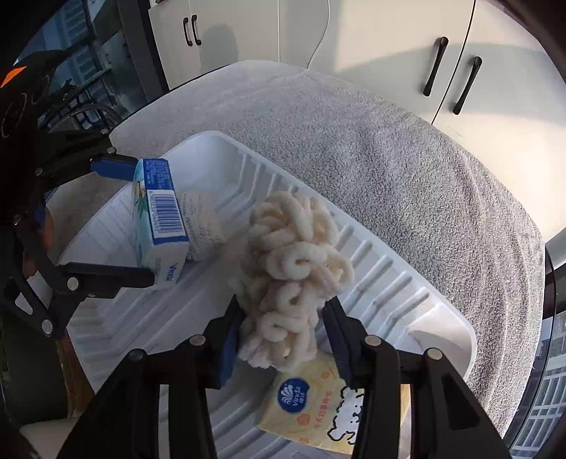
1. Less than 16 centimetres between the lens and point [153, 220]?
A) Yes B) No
A
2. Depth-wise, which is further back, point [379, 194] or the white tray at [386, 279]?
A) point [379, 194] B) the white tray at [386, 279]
A
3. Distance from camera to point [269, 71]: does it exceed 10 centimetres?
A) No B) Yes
B
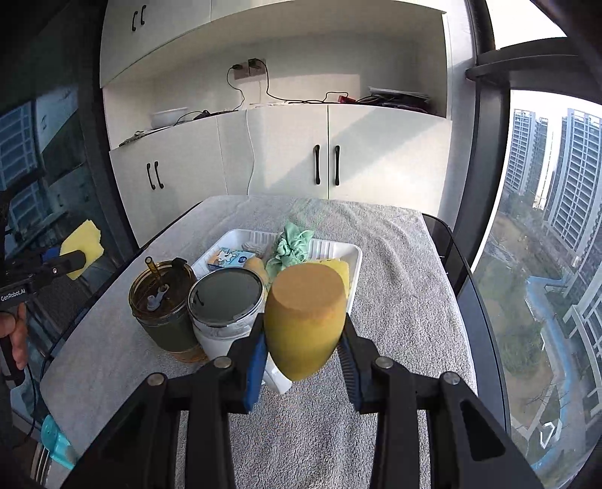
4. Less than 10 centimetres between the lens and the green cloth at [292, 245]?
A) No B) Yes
A
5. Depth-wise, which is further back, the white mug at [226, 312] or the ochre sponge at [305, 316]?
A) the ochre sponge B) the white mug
B
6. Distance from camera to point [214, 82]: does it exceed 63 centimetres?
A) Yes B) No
A
